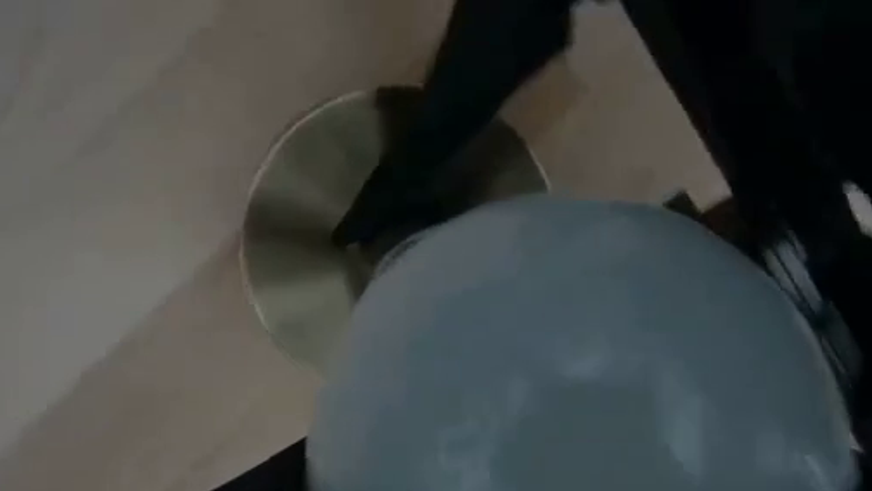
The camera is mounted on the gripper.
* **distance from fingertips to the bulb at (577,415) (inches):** 1.9
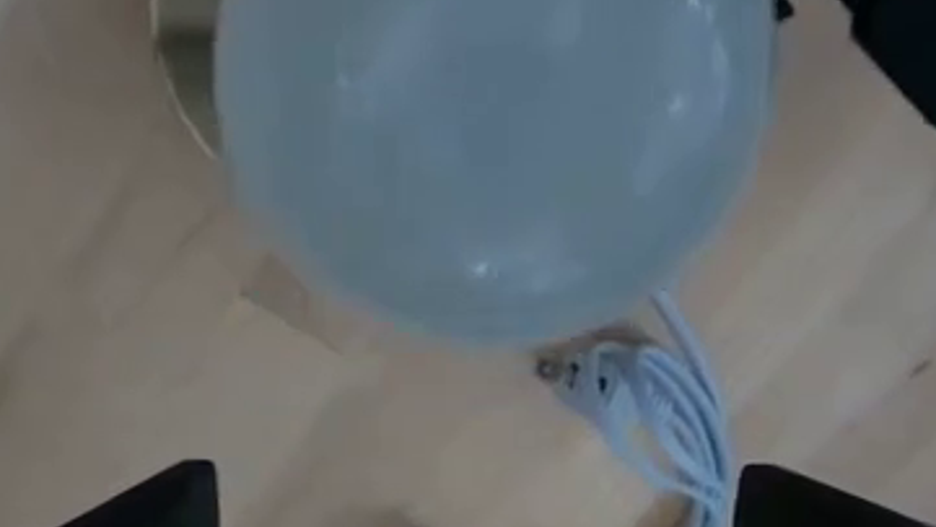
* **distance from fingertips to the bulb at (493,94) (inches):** 1.9
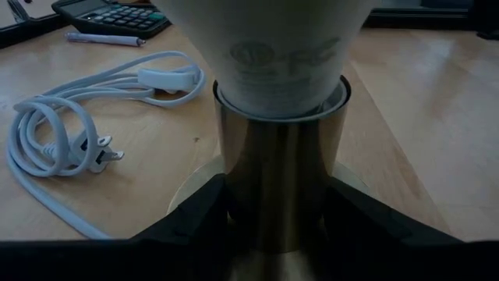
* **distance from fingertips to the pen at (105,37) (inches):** 14.8
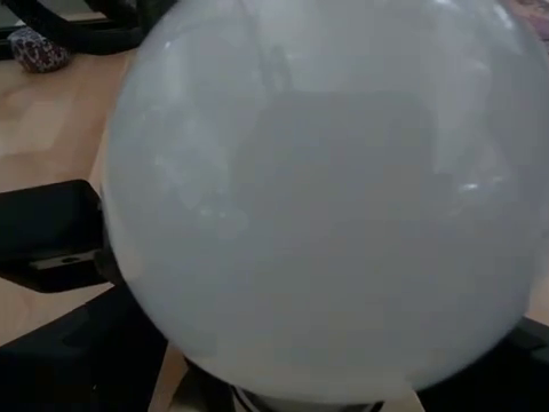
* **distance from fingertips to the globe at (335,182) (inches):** 2.5
